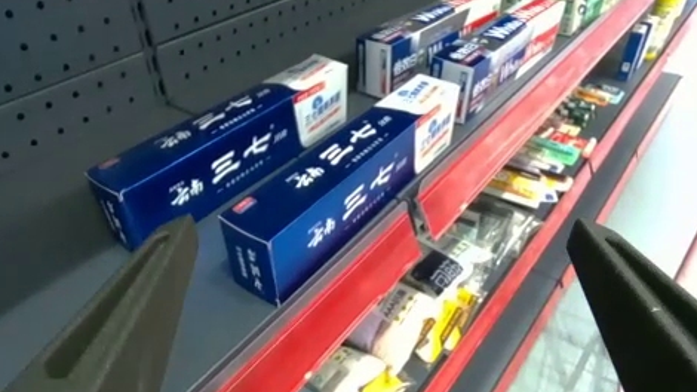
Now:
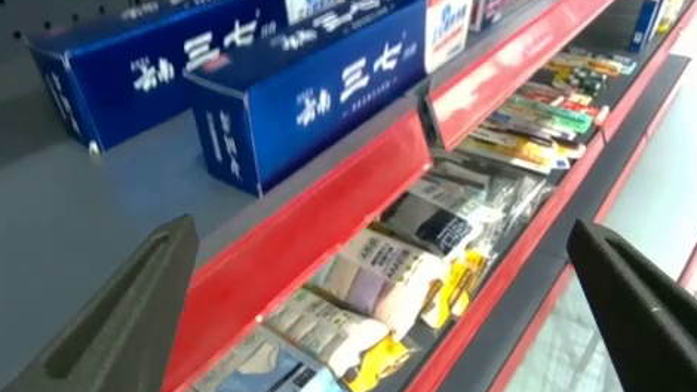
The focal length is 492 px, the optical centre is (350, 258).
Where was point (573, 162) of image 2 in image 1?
[560, 195]
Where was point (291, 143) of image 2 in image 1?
[303, 259]
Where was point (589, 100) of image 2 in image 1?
[578, 130]
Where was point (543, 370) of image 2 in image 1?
[534, 388]
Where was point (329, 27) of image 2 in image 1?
[334, 159]
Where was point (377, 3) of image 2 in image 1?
[373, 130]
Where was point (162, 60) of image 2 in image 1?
[194, 180]
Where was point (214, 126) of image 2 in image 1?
[242, 256]
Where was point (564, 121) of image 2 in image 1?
[553, 153]
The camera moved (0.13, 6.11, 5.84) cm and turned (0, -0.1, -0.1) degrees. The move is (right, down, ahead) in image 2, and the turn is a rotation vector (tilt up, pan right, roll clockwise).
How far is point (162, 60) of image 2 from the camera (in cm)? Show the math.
In image 1: (194, 180)
Lens distortion: small
Corrected for the turn = (194, 180) rotated by (0, 0.1, 0.1) degrees = (195, 180)
Parallax in y = 180 - 60 = 120 px
Pixels from centre = 180 - 258 = -78 px
Depth = (focal length × move down - pixels from centre × move ahead) / parallax = (492 × 6.11 - (-78) × 5.84) / 120 = (3006.12 - (-455.52)) / 120 = 3461.64 / 120 = 28.8 cm
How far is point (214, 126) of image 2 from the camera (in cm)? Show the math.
In image 1: (242, 256)
Lens distortion: small
Corrected for the turn = (242, 256) rotated by (0, 0.1, 0.1) degrees = (243, 256)
Parallax in y = 256 - 126 = 130 px
Pixels from centre = 256 - 258 = -2 px
Depth = (focal length × move down - pixels from centre × move ahead) / parallax = (492 × 6.11 - (-2) × 5.84) / 130 = (3006.12 - (-11.68)) / 130 = 3017.8 / 130 = 23.2 cm
